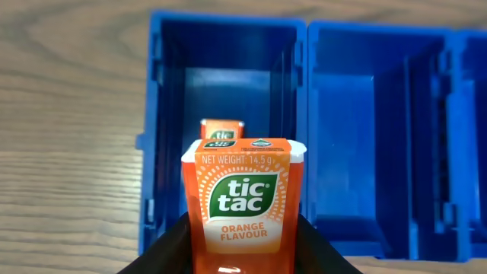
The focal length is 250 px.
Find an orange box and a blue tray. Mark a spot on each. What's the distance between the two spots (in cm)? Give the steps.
Orange box: at (242, 171), depth ≈ 7.5 cm
Blue tray: at (383, 202), depth ≈ 21.9 cm
Gap in the image plane ≈ 13.7 cm
Depth gap = 21.9 − 7.5 = 14.4 cm
Distance = √(gap in the image plane² + depth gap²) = √(13.7² + 14.4²) = 19.9 cm
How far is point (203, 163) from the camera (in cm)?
7.4
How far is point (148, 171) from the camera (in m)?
0.142
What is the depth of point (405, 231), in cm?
18.9
